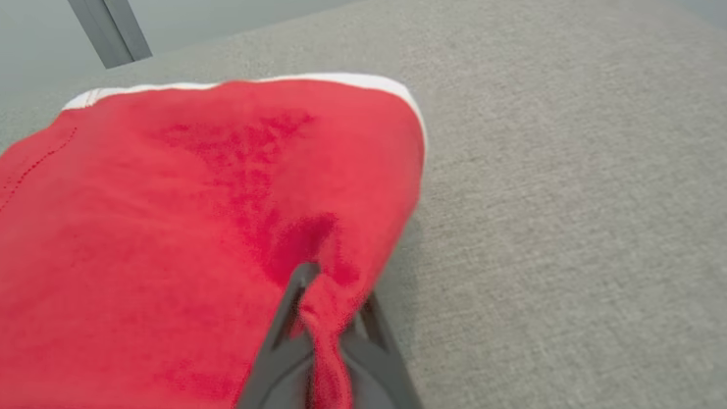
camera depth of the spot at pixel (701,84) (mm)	227
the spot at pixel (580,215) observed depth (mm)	176
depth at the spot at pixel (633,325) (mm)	143
